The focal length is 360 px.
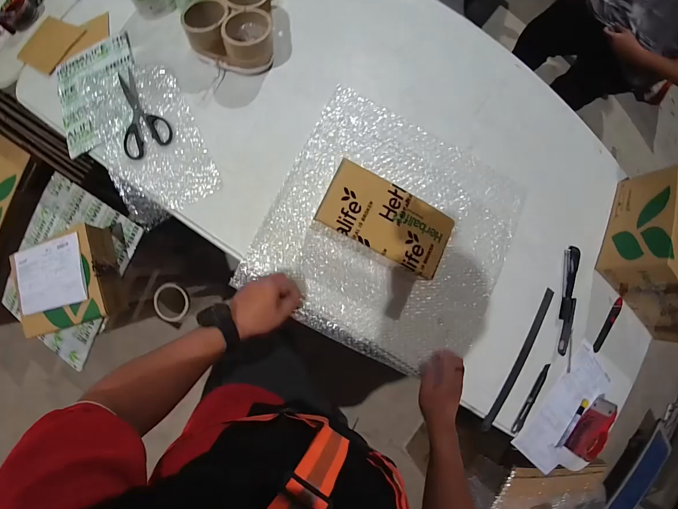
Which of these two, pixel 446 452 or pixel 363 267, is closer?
pixel 446 452

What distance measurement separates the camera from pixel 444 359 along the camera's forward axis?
54.7cm

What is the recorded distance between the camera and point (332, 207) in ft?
1.633

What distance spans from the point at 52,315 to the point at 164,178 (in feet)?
1.432

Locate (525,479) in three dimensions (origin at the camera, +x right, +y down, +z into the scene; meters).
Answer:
(0.494, 0.557, 0.682)

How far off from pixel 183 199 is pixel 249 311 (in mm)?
246

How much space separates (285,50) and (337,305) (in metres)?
0.498

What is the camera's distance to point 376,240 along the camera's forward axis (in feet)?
1.660

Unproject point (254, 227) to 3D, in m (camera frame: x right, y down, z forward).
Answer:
(-0.140, -0.045, 0.581)

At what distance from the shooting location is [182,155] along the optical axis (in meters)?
0.572

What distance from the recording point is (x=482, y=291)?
2.114 ft

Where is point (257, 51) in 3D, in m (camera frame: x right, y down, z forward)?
(-0.138, -0.370, 0.561)

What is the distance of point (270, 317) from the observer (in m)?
0.483

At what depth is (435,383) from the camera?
0.523 meters

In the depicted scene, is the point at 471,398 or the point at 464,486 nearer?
the point at 464,486

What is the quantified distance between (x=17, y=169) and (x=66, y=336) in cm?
48.1

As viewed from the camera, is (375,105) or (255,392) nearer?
(255,392)

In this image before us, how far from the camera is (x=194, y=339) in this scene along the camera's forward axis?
0.404m

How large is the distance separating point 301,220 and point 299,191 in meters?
0.050

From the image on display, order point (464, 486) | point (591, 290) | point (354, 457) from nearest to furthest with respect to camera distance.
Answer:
point (354, 457)
point (464, 486)
point (591, 290)

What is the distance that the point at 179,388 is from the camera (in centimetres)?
37.3

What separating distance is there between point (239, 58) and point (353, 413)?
124.2 centimetres

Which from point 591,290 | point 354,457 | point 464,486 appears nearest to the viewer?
point 354,457
